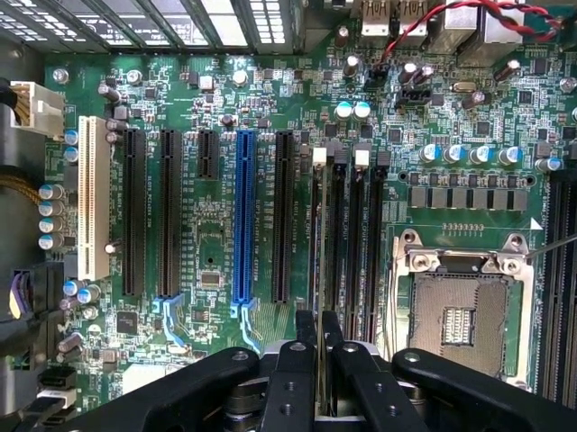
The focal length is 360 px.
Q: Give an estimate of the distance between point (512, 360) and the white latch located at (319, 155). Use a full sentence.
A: The segment joining point (512, 360) and the white latch located at (319, 155) has a length of 15.1 centimetres.
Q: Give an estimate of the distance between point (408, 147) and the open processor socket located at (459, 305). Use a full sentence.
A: The segment joining point (408, 147) and the open processor socket located at (459, 305) has a length of 8.9 centimetres.
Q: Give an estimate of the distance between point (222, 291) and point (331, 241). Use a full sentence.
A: The segment joining point (222, 291) and point (331, 241) has a length of 6.6 centimetres.
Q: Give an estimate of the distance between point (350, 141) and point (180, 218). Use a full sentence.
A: The segment joining point (350, 141) and point (180, 218) has a length of 10.1 centimetres.
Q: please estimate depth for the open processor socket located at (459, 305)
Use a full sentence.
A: The distance between the lens and the open processor socket located at (459, 305) is 18.8 centimetres.
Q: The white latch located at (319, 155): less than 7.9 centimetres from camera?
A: No.
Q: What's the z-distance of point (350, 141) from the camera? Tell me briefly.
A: The scene depth at point (350, 141) is 18.9 centimetres.
